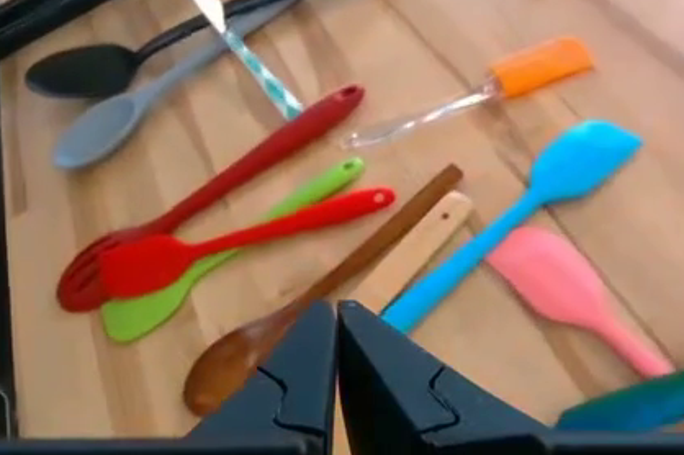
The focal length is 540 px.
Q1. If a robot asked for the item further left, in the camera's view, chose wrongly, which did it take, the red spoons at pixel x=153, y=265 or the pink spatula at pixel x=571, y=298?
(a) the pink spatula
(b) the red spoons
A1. a

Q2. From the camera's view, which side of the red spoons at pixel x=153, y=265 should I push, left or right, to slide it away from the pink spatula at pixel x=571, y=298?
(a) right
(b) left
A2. a

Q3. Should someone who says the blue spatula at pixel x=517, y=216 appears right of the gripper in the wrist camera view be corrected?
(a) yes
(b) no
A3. b

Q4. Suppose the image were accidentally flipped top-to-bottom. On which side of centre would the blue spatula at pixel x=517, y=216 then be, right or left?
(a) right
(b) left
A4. a

